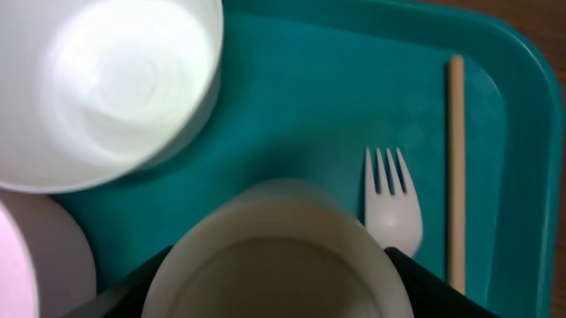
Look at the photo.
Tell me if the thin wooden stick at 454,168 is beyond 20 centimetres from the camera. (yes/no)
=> No.
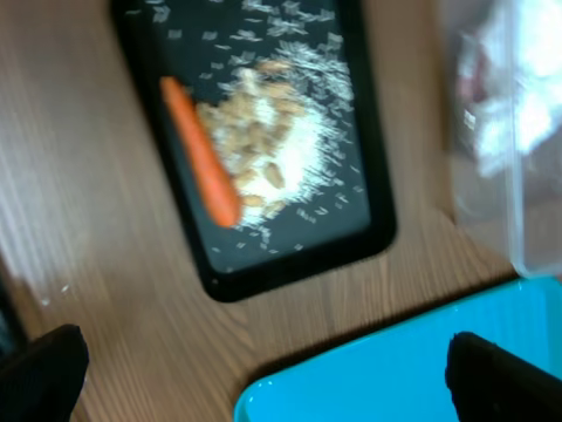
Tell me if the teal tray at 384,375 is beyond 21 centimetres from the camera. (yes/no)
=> Yes.
